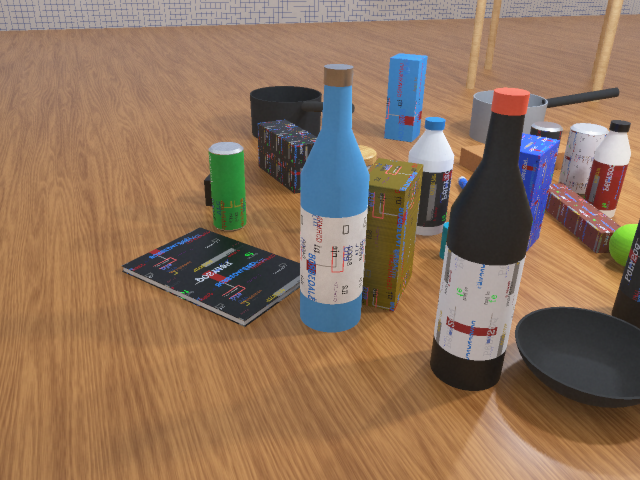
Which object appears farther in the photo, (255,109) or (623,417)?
(255,109)

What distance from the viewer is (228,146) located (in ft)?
2.888

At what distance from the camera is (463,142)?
1371 millimetres

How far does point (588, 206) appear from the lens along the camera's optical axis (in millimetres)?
953

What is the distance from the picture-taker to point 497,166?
51.4 cm

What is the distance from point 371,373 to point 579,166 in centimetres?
67.2

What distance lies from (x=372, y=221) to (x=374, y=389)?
0.645 feet

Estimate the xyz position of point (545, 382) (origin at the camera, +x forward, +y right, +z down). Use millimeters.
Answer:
(576, 225, 142)

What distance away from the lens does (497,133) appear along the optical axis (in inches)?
19.85

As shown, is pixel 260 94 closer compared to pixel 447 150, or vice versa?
pixel 447 150

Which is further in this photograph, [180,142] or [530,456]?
[180,142]

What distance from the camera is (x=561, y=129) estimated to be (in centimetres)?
101.3

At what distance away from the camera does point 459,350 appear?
0.584 metres

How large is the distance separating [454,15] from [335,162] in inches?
138.89

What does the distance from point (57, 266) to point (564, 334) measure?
671mm

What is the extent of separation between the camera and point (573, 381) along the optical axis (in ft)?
2.008

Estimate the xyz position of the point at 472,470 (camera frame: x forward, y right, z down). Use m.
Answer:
(0.510, 0.135, 0.203)
